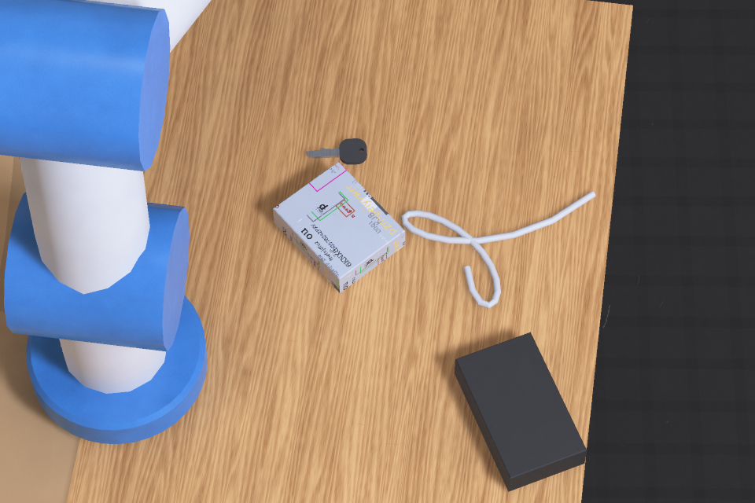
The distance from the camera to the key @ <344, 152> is 2.0 meters.
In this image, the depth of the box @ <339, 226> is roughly 2.0 meters.
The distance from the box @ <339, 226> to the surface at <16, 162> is 0.3 meters.
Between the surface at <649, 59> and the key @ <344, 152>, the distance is 1.1 meters.
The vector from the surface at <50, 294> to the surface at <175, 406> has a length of 0.2 meters.
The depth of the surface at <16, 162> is 2.0 meters.
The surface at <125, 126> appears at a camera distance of 1.6 meters.
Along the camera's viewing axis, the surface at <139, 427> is 1.9 meters out.
